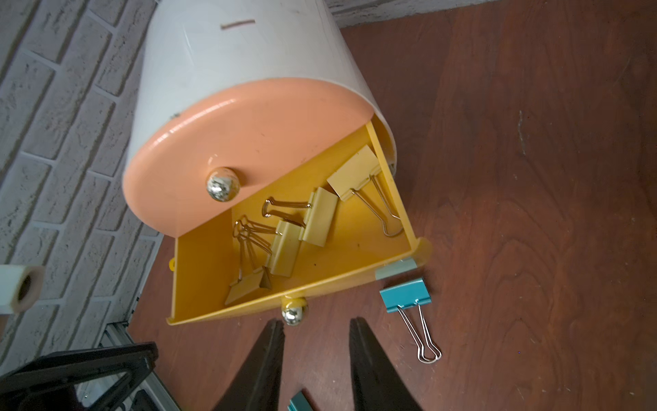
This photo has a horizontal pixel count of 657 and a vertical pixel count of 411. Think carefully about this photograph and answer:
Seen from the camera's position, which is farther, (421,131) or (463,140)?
(421,131)

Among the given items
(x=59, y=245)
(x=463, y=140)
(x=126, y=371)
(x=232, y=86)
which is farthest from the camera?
(x=59, y=245)

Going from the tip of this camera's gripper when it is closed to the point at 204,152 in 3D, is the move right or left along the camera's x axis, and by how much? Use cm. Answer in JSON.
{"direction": "left", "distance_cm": 7.2}

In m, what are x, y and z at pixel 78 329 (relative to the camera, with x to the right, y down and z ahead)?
(-0.536, 0.265, 0.512)

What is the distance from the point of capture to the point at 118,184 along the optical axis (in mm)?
521

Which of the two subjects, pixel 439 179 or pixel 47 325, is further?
pixel 47 325

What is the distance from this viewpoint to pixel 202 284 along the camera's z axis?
0.23 m

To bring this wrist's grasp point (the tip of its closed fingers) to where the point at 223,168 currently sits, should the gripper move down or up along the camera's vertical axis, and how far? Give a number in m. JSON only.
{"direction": "up", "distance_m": 0.072}

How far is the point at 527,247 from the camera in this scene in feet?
0.78

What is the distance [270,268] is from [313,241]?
0.181 feet

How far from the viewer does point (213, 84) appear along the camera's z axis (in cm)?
12.6

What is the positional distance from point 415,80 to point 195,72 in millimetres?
321

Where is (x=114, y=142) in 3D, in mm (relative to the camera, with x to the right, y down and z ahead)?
(-443, -121, 498)

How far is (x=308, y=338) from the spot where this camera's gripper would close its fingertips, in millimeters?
257

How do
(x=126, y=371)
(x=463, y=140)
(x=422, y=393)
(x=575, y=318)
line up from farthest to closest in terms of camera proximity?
1. (x=463, y=140)
2. (x=422, y=393)
3. (x=575, y=318)
4. (x=126, y=371)

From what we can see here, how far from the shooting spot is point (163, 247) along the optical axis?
53.0cm

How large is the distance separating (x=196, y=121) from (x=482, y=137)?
313mm

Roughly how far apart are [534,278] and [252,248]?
298 mm

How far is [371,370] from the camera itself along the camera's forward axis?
2.77 inches

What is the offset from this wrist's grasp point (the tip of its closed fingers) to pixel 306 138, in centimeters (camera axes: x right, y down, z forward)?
(-0.9, -9.1, 5.9)

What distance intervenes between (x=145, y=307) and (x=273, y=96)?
0.59m

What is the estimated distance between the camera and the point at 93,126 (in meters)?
0.47

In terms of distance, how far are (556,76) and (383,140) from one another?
0.25m

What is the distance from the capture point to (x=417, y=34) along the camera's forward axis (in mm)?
366

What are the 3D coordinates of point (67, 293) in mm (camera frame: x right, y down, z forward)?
(-531, 179, 485)

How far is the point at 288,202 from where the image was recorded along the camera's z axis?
26.3 cm

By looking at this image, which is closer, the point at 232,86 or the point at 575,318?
the point at 232,86
